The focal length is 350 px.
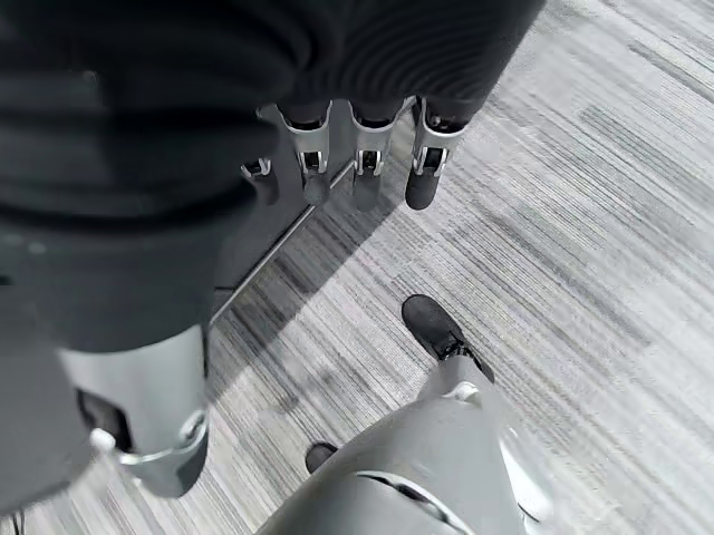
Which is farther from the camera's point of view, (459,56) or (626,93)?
(626,93)

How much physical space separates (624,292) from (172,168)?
2.143 feet

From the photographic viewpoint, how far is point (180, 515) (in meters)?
0.704

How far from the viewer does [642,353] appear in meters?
0.511

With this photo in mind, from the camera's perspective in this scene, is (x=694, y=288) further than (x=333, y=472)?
Yes

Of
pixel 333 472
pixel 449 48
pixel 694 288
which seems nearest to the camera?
pixel 449 48

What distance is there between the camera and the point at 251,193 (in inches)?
2.61

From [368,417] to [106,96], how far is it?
2.065ft

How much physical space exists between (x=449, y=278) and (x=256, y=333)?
376 millimetres

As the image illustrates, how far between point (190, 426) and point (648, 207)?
26.98 inches

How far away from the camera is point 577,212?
551 millimetres

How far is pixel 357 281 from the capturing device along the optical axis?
0.639m

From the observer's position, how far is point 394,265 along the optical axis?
0.622m

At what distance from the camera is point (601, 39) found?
1.839 ft

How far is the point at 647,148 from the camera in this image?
533 mm

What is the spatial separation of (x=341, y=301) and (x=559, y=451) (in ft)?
1.339

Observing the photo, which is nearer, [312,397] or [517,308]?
[517,308]

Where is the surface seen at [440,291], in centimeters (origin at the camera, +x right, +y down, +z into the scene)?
(17.2, 1.1, 59.7)

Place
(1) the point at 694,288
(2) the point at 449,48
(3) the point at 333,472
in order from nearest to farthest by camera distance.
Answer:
(2) the point at 449,48
(3) the point at 333,472
(1) the point at 694,288

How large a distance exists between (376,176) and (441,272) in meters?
0.454

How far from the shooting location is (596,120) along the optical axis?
555 millimetres

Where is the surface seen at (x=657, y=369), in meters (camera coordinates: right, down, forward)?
(0.457, 0.121, 0.504)

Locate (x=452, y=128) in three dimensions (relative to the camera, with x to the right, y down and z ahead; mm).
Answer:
(40, -55, 124)
